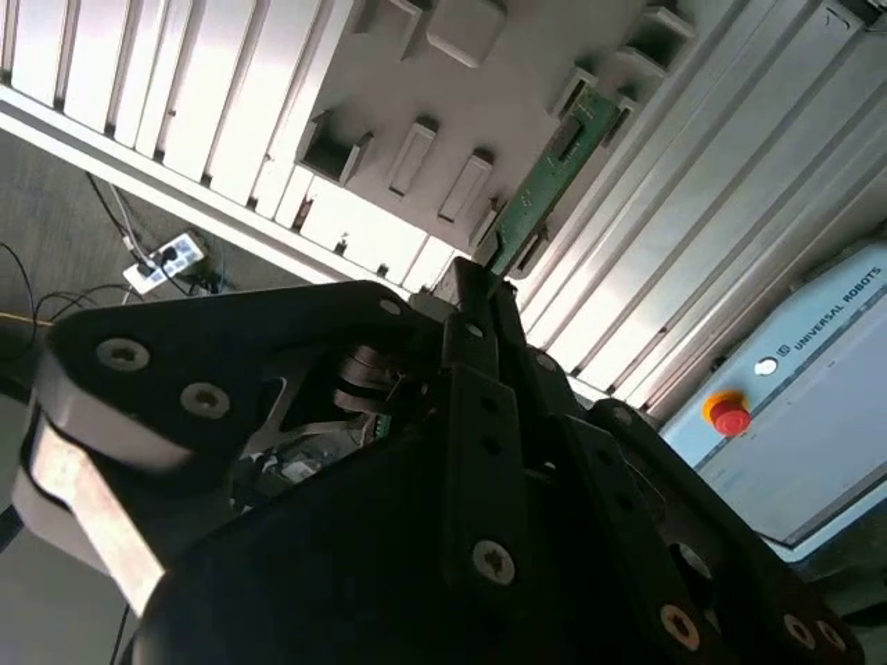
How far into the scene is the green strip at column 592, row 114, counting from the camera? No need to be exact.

15 centimetres

